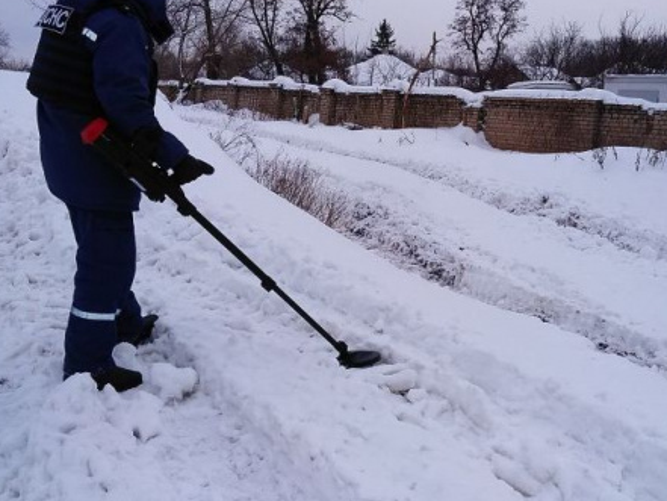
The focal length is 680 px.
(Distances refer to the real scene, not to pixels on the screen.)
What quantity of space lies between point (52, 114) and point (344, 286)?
2.18m

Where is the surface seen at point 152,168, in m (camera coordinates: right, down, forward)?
(-0.84, -0.38, 3.28)

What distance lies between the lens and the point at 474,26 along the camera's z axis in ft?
162

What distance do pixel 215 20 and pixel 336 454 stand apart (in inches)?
1389

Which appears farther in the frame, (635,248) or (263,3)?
(263,3)

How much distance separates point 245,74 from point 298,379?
152ft

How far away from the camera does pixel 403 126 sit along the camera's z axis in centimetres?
2072

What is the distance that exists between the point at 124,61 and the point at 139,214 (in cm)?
290

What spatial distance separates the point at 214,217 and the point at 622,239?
20.0 ft

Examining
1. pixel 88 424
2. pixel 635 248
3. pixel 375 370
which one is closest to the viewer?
pixel 88 424

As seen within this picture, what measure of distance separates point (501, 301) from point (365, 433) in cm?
456

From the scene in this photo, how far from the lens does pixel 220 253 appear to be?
517 centimetres

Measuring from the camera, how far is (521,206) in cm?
1099

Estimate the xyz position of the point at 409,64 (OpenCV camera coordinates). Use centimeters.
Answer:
(582, -1426, 5179)

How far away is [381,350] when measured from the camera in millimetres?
4033

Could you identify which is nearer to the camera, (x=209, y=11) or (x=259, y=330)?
(x=259, y=330)

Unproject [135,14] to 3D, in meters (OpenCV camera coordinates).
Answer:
(-0.94, -1.13, 3.36)

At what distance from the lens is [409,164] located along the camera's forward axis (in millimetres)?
14397

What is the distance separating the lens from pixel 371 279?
5014mm

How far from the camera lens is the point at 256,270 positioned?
12.6 ft

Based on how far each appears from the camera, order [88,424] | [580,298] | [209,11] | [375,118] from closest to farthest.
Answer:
[88,424] → [580,298] → [375,118] → [209,11]

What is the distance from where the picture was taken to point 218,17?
1384 inches

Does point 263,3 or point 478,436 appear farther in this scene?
point 263,3
